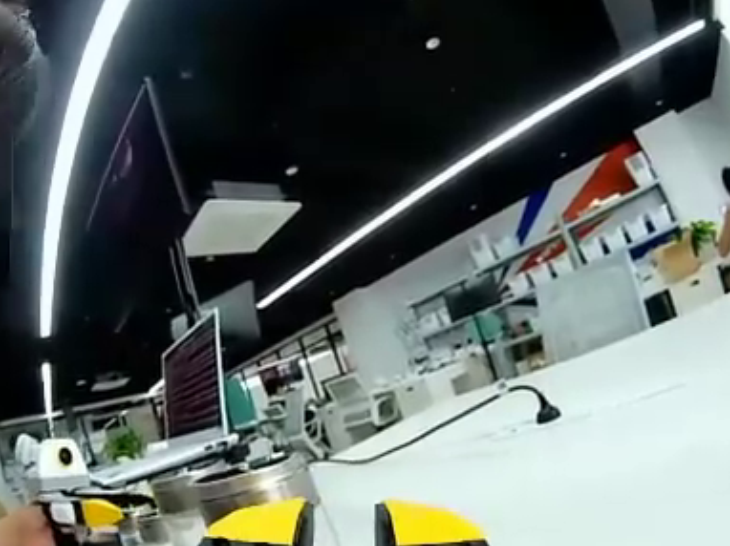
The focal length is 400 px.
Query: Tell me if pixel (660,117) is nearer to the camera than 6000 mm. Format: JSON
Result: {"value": true}
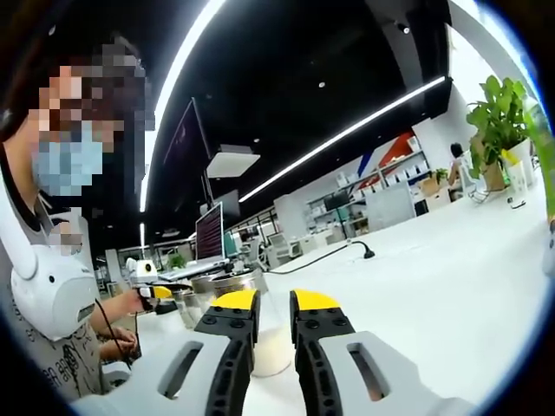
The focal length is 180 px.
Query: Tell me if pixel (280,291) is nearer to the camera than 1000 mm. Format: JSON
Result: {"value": true}
